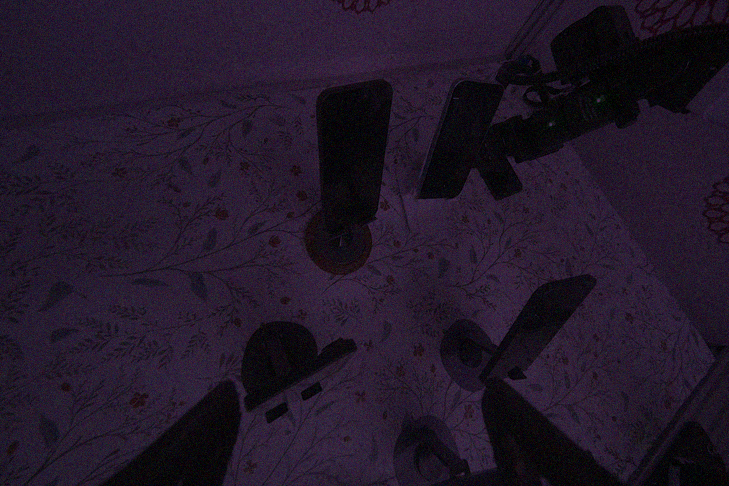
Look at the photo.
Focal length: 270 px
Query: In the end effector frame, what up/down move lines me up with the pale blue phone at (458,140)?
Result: Looking through the wrist camera, the vertical separation between the gripper's forward line and the pale blue phone at (458,140) is 3.9 centimeters up.
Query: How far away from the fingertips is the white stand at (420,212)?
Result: Distance from the claw tips to the white stand at (420,212) is estimated at 35.8 centimeters.
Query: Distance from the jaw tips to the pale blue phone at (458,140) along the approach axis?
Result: Along the tool axis, the pale blue phone at (458,140) sits beyond the tool tip by 29.8 centimeters.
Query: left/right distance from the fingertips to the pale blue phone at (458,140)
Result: The sideways correction needed to align the end effector with the pale blue phone at (458,140) is 12.2 centimeters right.
